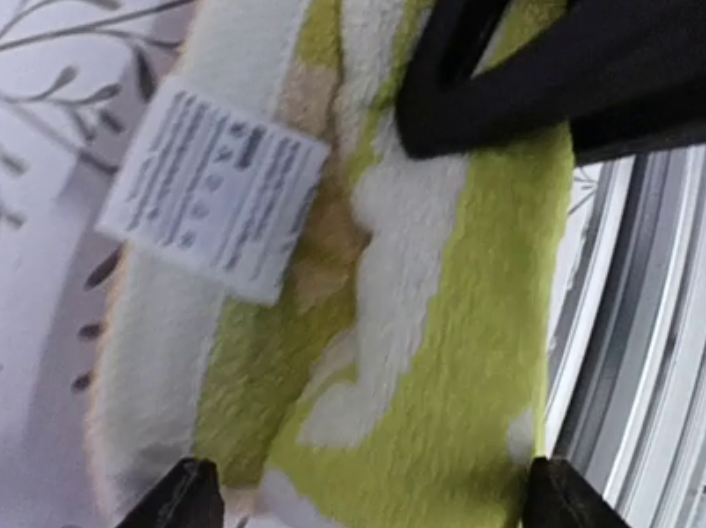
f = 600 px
Q1. What lateral correction lines the TCP up with the white label? Use a full sentence.
A1. Lining my fingers up with the white label takes a sideways move of 0.030 m to the left.

Q2. in the cam frame, jaws up or down toward the white label
Use a full sentence.
A2. In this camera frame, the fingers aim at the white label once they move up.

Q3. Need depth of the white label from the camera. Use a full sentence.
A3. The depth of the white label is 0.109 m.

